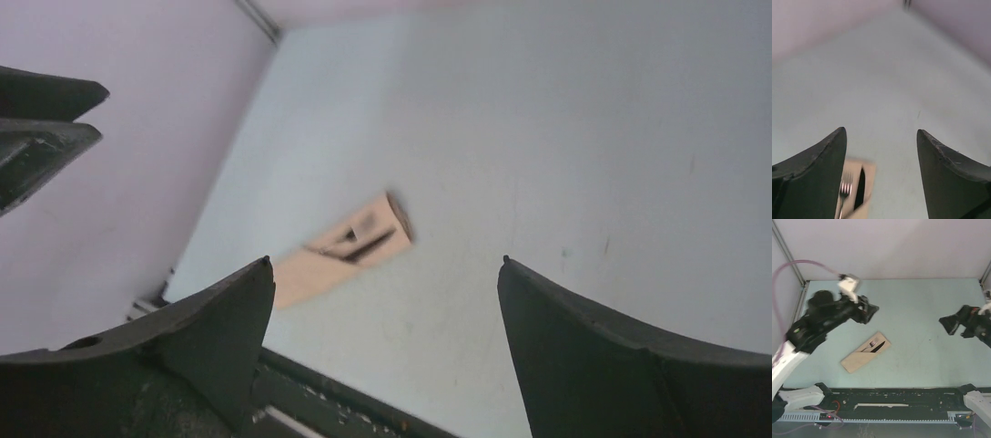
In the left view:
Q: Which one is more distant from the lens: the case at (x=341, y=251) or the surface at (x=286, y=88)? Use a full sentence.
A: Of the two, the case at (x=341, y=251) and the surface at (x=286, y=88), the farther is the surface at (x=286, y=88).
Q: Determine whether the surface at (x=293, y=189) or the surface at (x=238, y=88) is closer to the camera. Use a full sentence.
A: The surface at (x=293, y=189) and the surface at (x=238, y=88) differ in depth, and the closer of them is the surface at (x=293, y=189).
Q: The surface at (x=50, y=283) is how far from the surface at (x=657, y=146)? Use a full sentence.
A: As the crow flies, the surface at (x=657, y=146) to the surface at (x=50, y=283) is 100.9 cm.
Q: Which sits in front relative to the camera, the surface at (x=665, y=294) or the surface at (x=50, y=283)? Use a full sentence.
A: Comparing the surface at (x=665, y=294) and the surface at (x=50, y=283), the smaller distance from the camera belongs to the surface at (x=665, y=294).
Q: Between the surface at (x=240, y=265) and the surface at (x=657, y=146), which is nearer the lens? Use a full sentence.
A: Measured from the camera, the closer of the surface at (x=657, y=146) and the surface at (x=240, y=265) is the surface at (x=657, y=146).
Q: what is distance between the surface at (x=293, y=189) and the case at (x=341, y=251)
Use a full sentence.
A: The case at (x=341, y=251) lies at a distance from the surface at (x=293, y=189) of about 18.7 cm.
